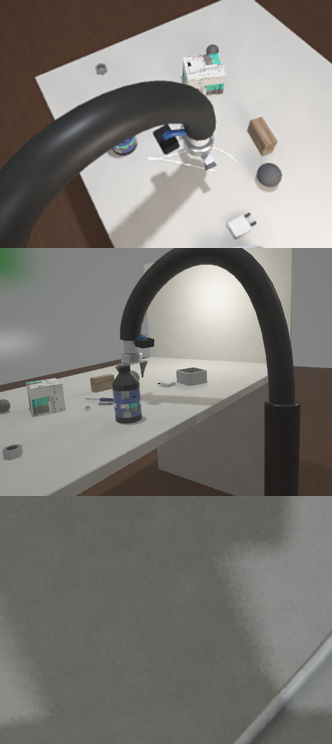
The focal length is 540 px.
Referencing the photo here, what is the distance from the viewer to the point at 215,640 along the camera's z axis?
167 mm

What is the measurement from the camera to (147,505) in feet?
0.54

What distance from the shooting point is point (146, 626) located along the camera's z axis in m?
0.17

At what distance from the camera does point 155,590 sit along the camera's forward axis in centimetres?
16.8

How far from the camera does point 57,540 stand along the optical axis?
170mm

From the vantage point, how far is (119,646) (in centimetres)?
17.1

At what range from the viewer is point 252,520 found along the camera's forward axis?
0.16 meters

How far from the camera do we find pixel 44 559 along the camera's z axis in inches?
6.72
